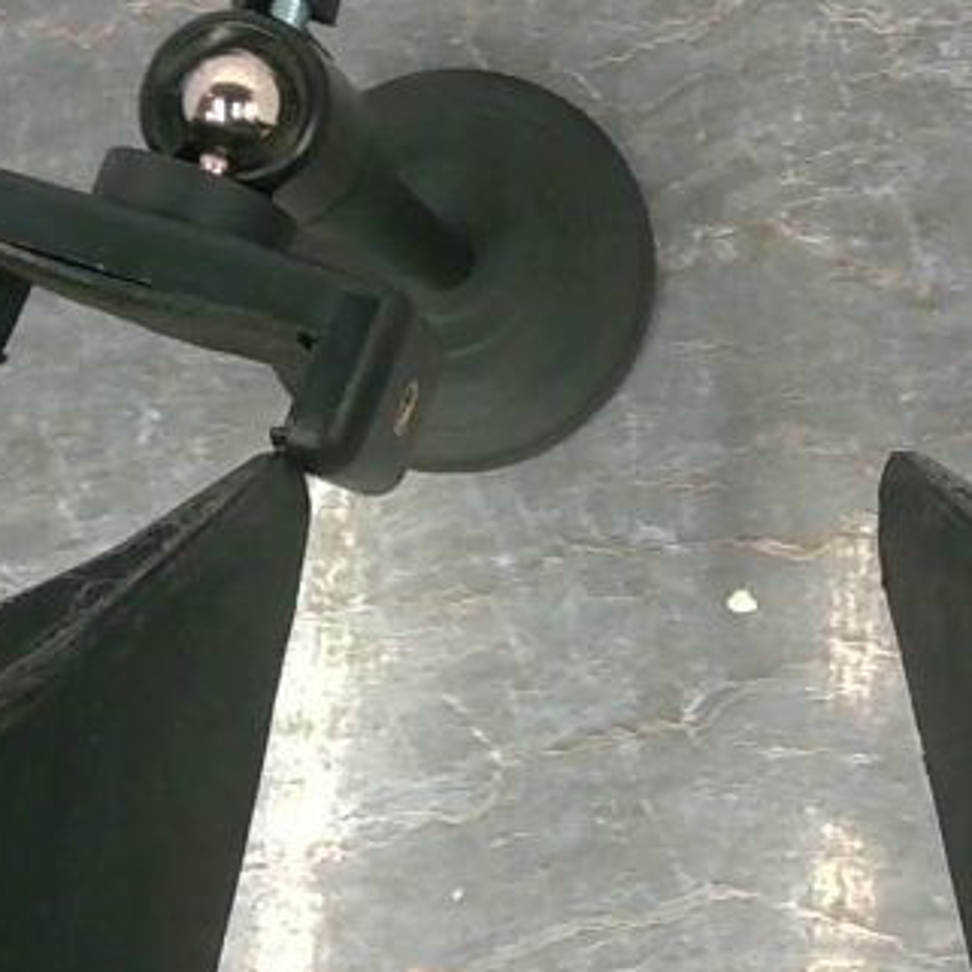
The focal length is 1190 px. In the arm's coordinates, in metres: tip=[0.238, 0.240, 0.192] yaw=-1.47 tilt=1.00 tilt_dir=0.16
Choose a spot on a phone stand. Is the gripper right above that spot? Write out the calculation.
Phone stand: pixel (461, 301)
Spot straight below the gripper: (654, 481)
Offset right in the image: about -0.049 m
Offset up in the image: about 0.047 m
Image right, in the arm's axes = (cos(yaw), sin(yaw)) = (cos(-1.47), sin(-1.47)) = (0.101, -0.995)
Image up, in the arm's axes = (-sin(yaw), cos(yaw)) = (0.995, 0.101)
Move = offset right * image right + offset up * image up = -0.049 * (0.101, -0.995) + 0.047 * (0.995, 0.101) = (0.042, 0.054) m
Goal = tip + move = (0.238, 0.240) + (0.042, 0.054) = (0.280, 0.294) m
Distance to move = sqrt(0.042^2 + 0.054^2) = 0.068 m
Lined up (within 0.02 m)? 0.068 >= 0.02, so no
